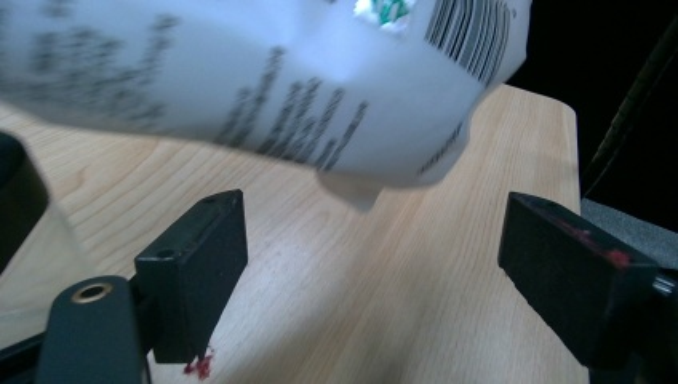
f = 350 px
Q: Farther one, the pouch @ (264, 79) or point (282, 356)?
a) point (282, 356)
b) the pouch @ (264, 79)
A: a) point (282, 356)
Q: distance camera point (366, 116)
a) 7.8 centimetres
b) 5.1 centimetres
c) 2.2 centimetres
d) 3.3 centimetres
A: a) 7.8 centimetres
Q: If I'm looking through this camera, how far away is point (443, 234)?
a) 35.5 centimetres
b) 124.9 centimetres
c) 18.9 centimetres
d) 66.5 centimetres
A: c) 18.9 centimetres
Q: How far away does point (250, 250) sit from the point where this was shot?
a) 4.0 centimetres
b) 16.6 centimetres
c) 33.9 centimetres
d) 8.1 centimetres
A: b) 16.6 centimetres
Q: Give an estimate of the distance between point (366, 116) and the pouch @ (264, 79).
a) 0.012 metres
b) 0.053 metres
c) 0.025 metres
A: c) 0.025 metres
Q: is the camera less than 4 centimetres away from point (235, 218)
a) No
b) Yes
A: a) No
